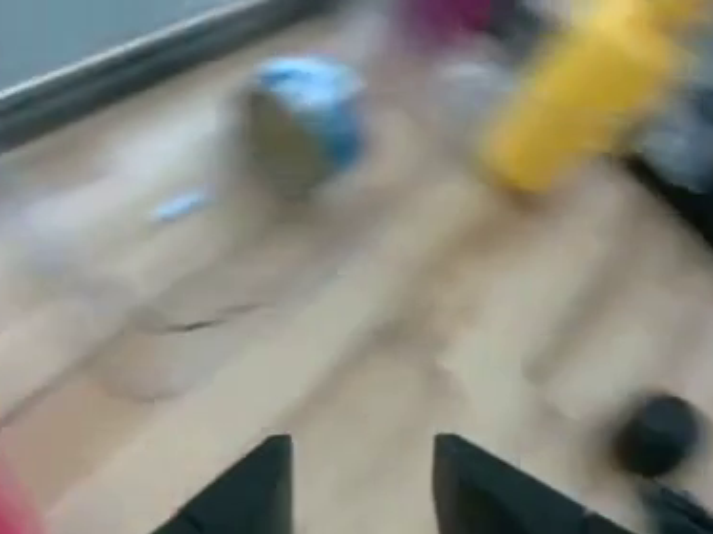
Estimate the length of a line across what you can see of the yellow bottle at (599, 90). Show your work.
Physical span ≈ 7.9 cm
Opposite edges: (551, 44), (632, 122)
Span in pixels = √((632 − 551)² + (122 − 44)²) = 112 px
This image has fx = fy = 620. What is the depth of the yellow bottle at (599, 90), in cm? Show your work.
Distance = focal length × physical span ÷ span in pixels = 620 × 7.9 ÷ 112 = 43.7 cm
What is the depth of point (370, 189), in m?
0.450
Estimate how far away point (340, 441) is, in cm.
35.7
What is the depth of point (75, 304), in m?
0.339
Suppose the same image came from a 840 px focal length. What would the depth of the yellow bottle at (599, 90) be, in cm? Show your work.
Distance = focal length × physical span ÷ span in pixels = 840 × 7.9 ÷ 112 = 59.2 cm
